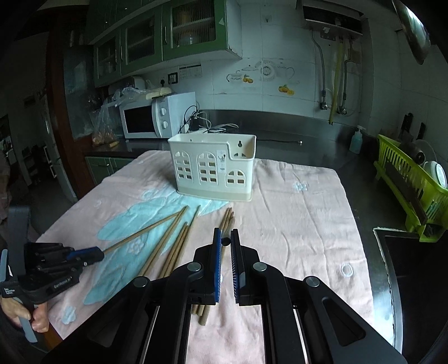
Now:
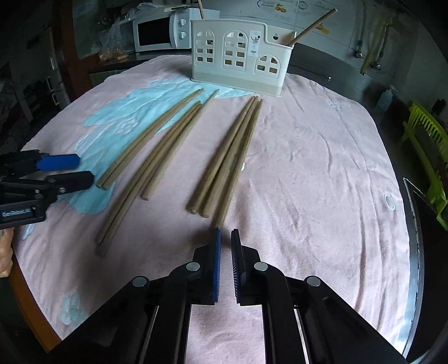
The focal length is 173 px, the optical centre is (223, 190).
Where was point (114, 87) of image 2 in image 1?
[114, 195]
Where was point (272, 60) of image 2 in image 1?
[238, 173]
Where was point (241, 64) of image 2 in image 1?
[215, 180]
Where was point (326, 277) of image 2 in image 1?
hidden
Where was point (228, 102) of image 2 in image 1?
[208, 220]
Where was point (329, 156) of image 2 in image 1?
[288, 252]
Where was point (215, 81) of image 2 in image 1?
[196, 194]
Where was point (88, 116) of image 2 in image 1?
[99, 227]
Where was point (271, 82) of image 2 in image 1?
[241, 191]
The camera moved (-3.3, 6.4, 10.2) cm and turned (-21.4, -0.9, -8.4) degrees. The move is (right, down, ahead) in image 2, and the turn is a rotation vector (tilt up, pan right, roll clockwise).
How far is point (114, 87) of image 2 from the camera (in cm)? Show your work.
Same point in image 1: (114, 195)
Lens distortion: too large to triangulate
Depth ≈ 31.3 cm
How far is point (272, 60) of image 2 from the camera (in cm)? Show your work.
Same point in image 1: (238, 173)
Lens distortion: too large to triangulate
Depth ≈ 23.0 cm
